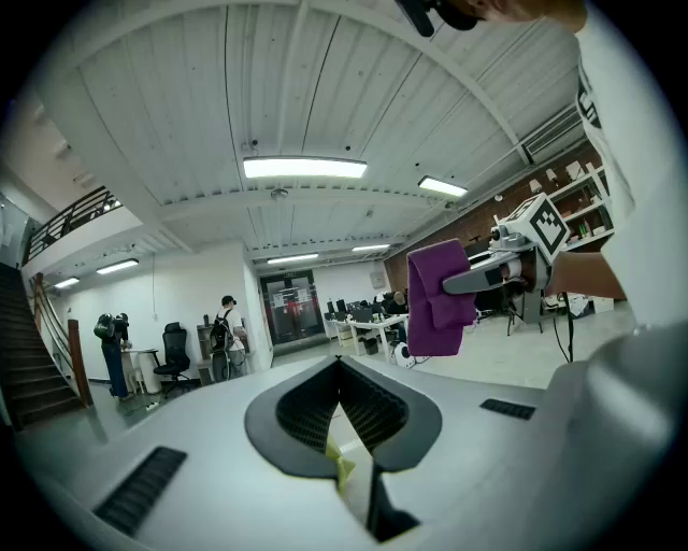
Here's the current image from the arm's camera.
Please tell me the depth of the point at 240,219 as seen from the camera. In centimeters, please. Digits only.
233.3

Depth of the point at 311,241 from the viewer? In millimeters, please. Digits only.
4030

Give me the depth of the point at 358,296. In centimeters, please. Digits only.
520.5

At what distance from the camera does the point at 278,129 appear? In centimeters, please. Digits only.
100.3

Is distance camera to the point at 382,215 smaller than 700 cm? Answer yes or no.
yes

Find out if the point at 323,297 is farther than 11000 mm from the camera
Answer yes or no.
no

